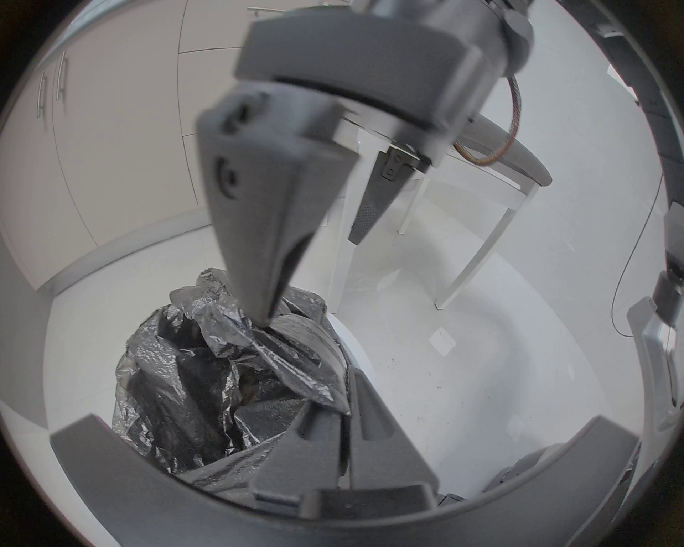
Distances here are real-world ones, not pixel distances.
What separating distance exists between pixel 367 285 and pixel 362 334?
0.522ft

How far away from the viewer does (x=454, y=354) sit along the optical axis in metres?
0.434

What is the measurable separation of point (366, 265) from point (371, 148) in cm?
42.3

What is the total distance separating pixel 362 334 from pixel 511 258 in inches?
40.42

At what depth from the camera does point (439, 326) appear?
0.489 m

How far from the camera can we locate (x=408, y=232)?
0.785 metres

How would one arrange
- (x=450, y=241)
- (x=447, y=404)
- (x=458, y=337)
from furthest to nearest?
(x=450, y=241), (x=458, y=337), (x=447, y=404)

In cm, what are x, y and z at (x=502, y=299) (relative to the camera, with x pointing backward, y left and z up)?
(-62.2, -67.2, -10.9)

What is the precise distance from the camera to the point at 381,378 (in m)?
0.371

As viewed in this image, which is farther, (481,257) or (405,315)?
(405,315)

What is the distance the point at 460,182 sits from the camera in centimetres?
22.2

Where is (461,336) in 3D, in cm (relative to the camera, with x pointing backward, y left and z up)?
(-47.7, -35.5, -18.8)

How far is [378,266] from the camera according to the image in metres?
0.603

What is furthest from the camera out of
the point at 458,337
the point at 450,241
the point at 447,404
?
the point at 450,241

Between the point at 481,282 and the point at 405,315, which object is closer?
the point at 405,315

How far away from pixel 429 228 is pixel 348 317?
2.207ft

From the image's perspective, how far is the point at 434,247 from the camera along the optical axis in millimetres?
750

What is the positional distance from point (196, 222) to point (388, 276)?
68.1 centimetres

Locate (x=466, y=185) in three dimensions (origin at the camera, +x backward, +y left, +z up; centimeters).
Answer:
(-22.6, -18.3, 13.0)

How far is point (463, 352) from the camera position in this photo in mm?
441

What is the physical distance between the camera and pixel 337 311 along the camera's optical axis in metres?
0.457

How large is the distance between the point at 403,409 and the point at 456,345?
0.246 metres

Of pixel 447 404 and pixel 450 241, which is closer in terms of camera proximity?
pixel 447 404
